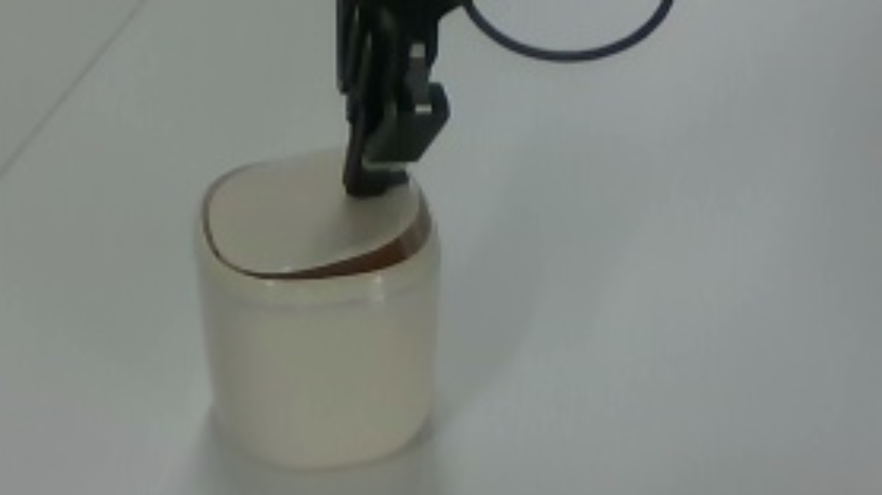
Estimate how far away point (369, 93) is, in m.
0.979
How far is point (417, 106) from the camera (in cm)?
93.7
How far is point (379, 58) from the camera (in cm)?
96.6
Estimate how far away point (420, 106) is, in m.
0.938
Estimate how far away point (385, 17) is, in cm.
95.9
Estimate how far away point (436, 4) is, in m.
0.930
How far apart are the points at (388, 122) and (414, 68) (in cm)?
3.0
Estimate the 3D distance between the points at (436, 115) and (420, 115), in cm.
0.8
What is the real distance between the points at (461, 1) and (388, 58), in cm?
4.6
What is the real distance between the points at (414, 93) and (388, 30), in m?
0.038
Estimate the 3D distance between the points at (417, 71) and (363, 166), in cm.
8.9
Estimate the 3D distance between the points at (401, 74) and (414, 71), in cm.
1.1
